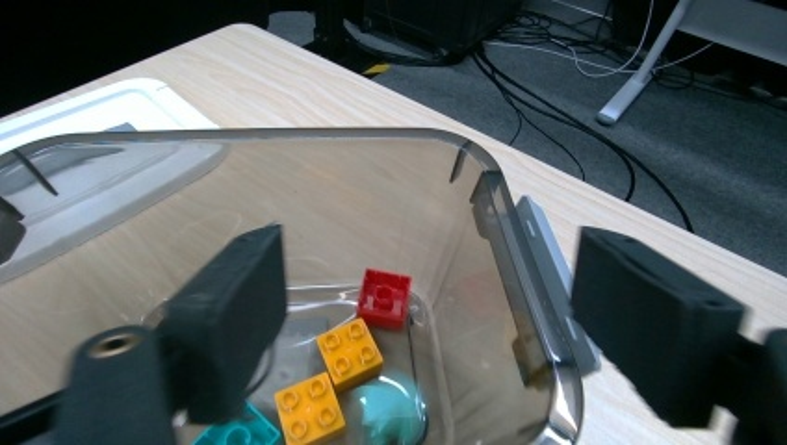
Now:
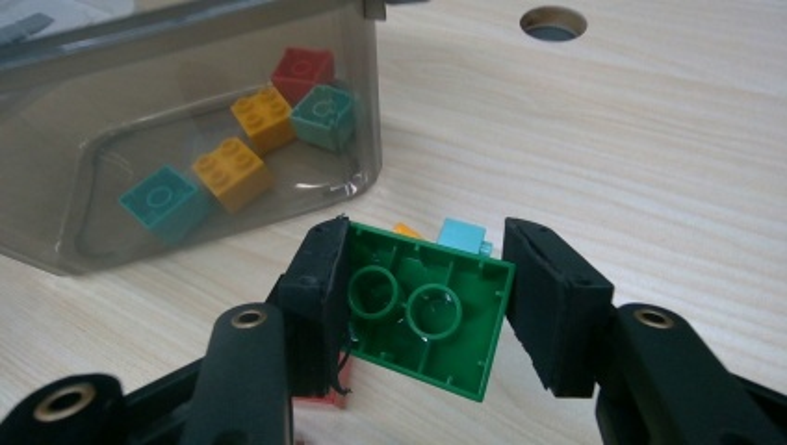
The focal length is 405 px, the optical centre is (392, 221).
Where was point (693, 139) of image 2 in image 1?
out of view
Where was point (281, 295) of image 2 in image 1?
on the gripper
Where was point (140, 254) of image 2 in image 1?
out of view
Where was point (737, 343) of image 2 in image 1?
out of view
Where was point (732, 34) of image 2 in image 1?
out of view
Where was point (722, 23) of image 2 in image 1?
out of view
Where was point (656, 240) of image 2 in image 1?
out of view
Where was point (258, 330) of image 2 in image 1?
on the gripper
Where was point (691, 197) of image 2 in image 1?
out of view
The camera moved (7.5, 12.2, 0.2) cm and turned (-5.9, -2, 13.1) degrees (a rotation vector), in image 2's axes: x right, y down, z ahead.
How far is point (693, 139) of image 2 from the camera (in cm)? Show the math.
In image 1: out of view, so can't triangulate
Depth ≈ 23.7 cm
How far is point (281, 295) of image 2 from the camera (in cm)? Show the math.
In image 1: it moves with the camera, so can't triangulate
Depth ≈ 7.2 cm
